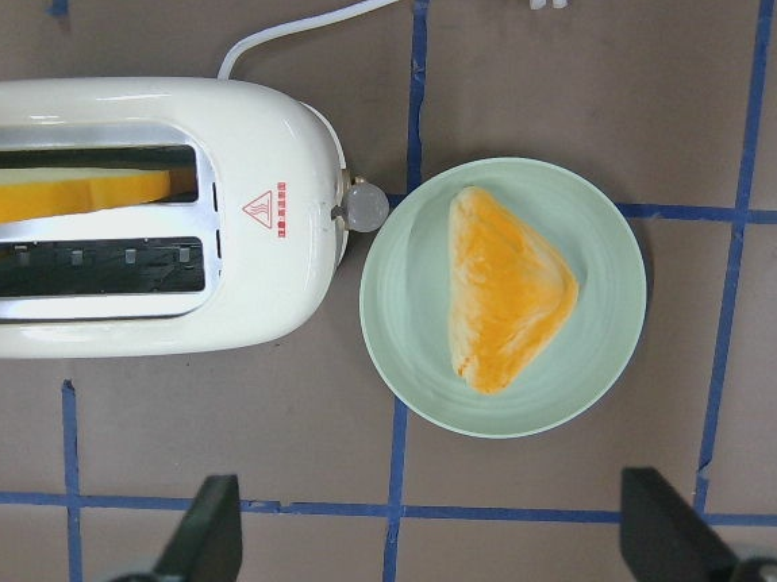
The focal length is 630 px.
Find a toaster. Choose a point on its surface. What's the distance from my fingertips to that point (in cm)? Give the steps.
Where the fingertips would meet: at (425, 484), depth ~ 16.0 cm
Toaster: at (219, 265), depth ~ 29.2 cm
Ahead = object depth - fingertip depth = 29.2 - 16.0 = 13.2 cm
Right of the fingertips ~ -8.6 cm
Down from the fingertips ~ -5.4 cm
Total distance = sqrt(ahead**2 + right**2 + down**2) = sqrt(13.2**2 + (-8.6)**2 + (-5.4)**2) = 16.7 cm
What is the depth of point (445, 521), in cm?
48.5
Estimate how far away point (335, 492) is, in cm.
47.9
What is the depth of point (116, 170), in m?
0.278
